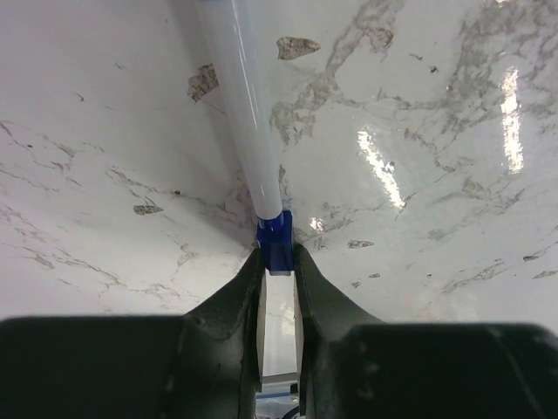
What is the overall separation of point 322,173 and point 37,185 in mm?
94

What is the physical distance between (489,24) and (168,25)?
6.8 centimetres

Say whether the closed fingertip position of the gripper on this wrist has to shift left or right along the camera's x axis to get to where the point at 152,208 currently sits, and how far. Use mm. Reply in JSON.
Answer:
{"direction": "left", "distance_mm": 46}

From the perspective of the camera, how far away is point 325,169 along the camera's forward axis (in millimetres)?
107

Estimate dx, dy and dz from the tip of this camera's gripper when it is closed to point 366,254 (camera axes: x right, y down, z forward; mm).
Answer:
(38, 1, 2)

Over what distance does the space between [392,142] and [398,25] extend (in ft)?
0.11

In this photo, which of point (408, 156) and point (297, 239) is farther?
point (297, 239)

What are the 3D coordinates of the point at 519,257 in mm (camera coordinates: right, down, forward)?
(108, 22, 155)

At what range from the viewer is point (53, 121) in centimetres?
9.1

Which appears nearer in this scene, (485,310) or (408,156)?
(408,156)

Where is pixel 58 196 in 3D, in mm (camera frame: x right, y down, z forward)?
(-78, -5, 117)

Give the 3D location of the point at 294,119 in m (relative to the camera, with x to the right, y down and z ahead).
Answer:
(0.003, -0.024, 0.091)

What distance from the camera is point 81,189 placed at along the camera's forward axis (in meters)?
0.11

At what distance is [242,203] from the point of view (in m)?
0.12

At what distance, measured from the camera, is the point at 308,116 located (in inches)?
3.57

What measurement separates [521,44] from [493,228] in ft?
0.27

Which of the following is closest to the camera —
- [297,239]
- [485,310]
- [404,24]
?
[404,24]

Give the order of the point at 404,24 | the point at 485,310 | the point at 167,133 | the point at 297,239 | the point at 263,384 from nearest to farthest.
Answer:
the point at 404,24 → the point at 167,133 → the point at 297,239 → the point at 485,310 → the point at 263,384

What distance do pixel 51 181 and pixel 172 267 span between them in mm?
66

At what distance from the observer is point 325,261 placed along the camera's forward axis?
6.17 inches

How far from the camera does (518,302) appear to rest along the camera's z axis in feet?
0.66

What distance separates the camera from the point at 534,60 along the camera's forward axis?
0.256 feet

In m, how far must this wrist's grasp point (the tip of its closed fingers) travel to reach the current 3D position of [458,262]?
0.08

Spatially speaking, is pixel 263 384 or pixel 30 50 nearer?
pixel 30 50

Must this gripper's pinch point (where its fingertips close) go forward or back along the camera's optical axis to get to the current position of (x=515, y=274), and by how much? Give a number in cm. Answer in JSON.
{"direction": "forward", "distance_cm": 2.0}

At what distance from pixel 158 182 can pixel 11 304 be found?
0.524ft

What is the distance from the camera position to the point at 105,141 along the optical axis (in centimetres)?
9.7
